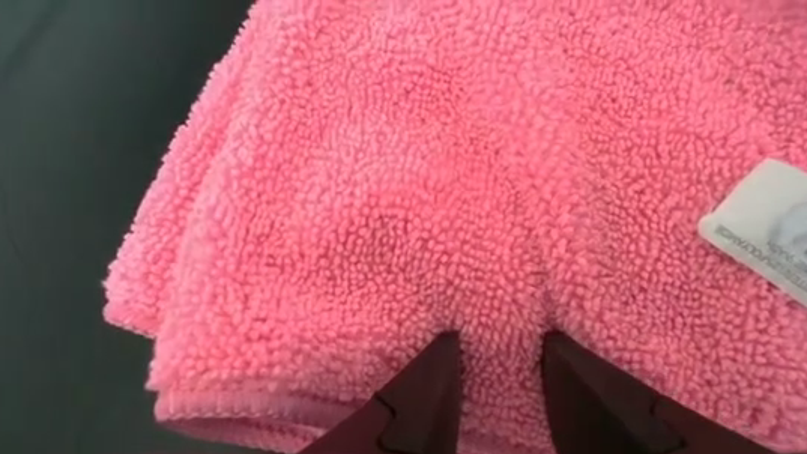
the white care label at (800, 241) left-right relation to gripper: Right
